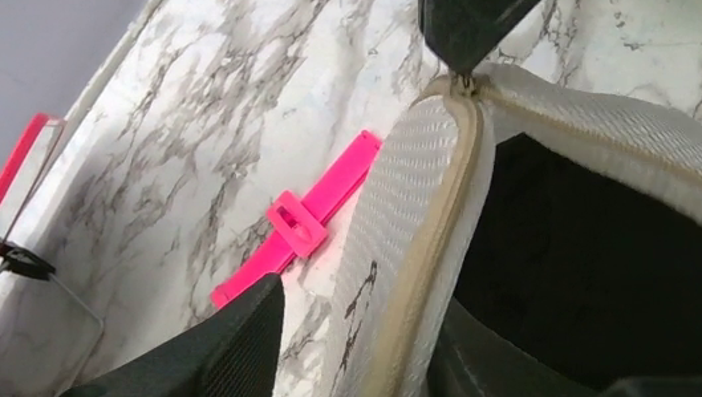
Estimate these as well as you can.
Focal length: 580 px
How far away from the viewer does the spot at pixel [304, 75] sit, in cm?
Roughly 45 centimeters from the viewpoint.
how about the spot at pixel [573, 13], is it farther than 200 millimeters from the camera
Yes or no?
yes
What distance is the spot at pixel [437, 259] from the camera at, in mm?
Its depth is about 103 millimeters.
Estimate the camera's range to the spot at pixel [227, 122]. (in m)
Depth: 0.48 meters.
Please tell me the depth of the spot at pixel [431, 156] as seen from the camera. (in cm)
Estimated at 12 centimeters.
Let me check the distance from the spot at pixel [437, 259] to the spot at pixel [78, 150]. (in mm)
Estimated: 556 millimeters.
